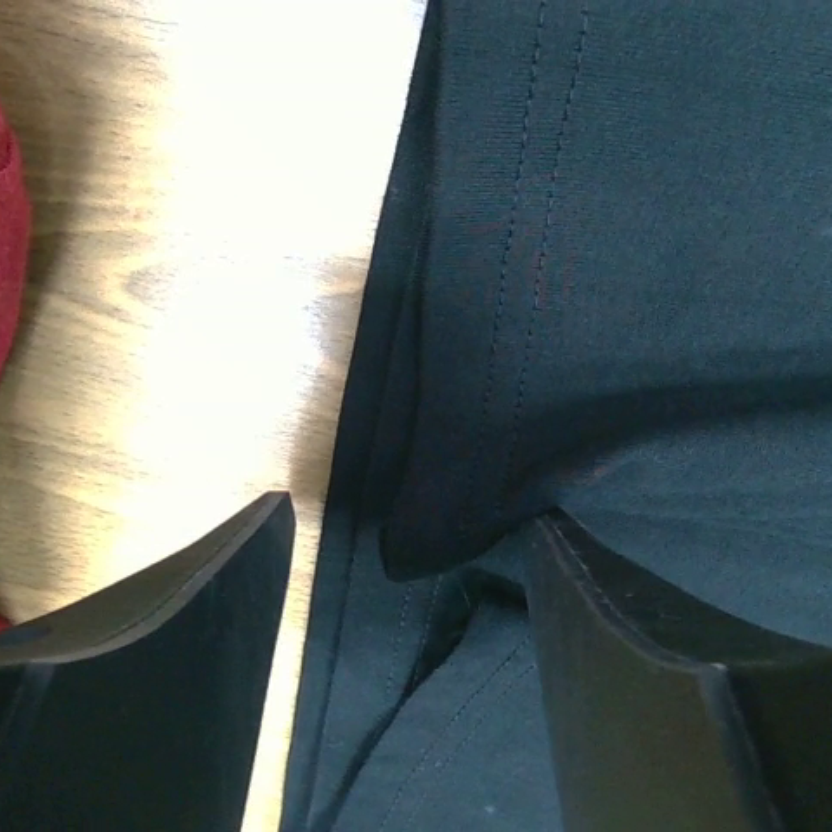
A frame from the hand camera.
[request] Is the gap between the fingertips and the black cloth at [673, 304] smaller than 14 cm?
[1] Yes
[2] No
[reply] [1]
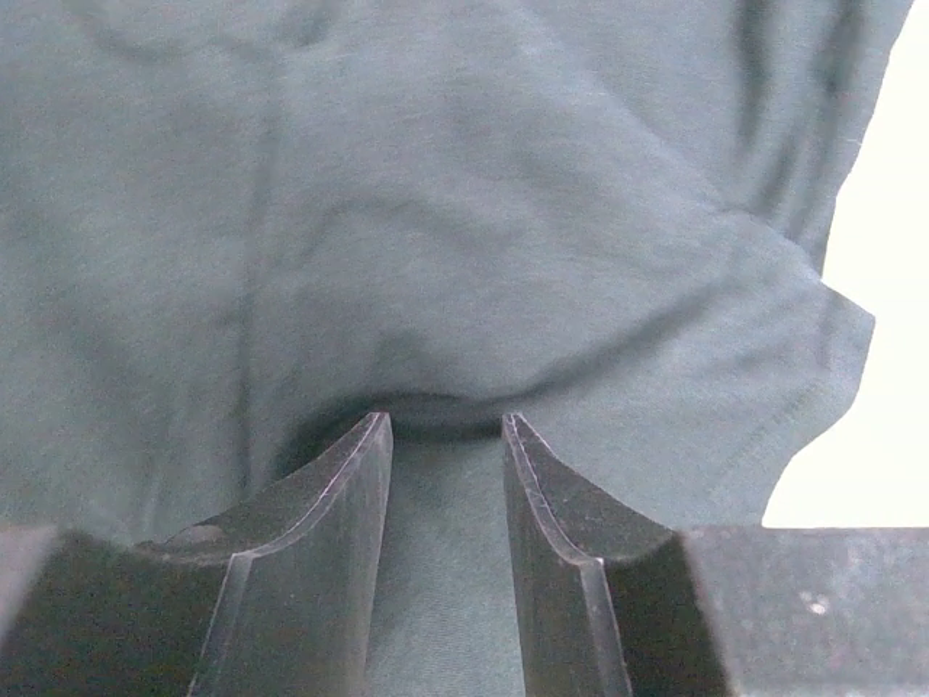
[request] Is the gap between the fingertips and the black cloth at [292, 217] smaller than 3 cm?
[1] Yes
[2] No
[reply] [2]
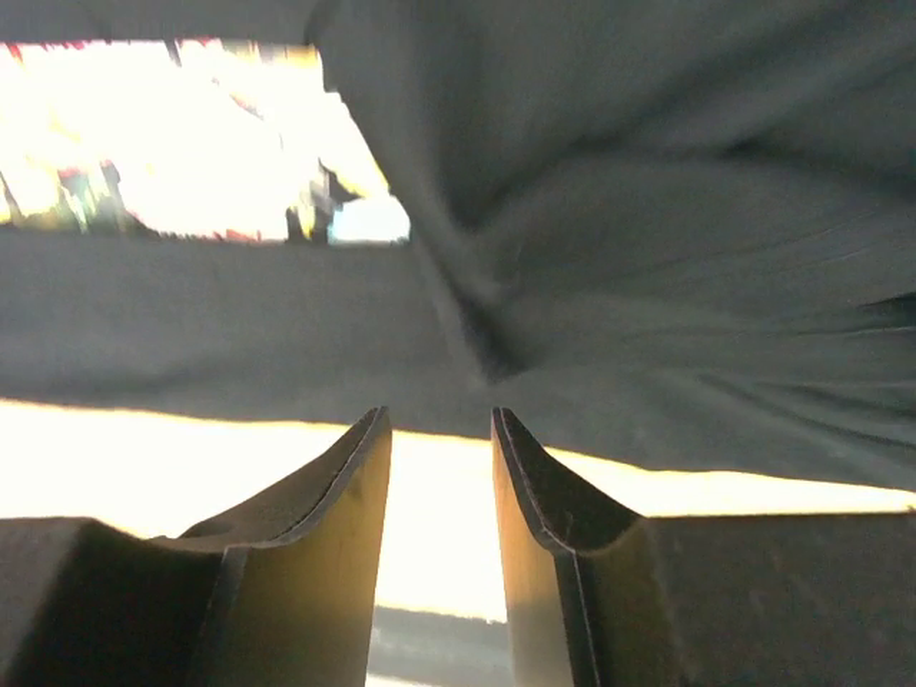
[request] Is the gap between the fingertips and the black cloth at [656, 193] smaller than 20 cm?
[1] No
[2] Yes
[reply] [2]
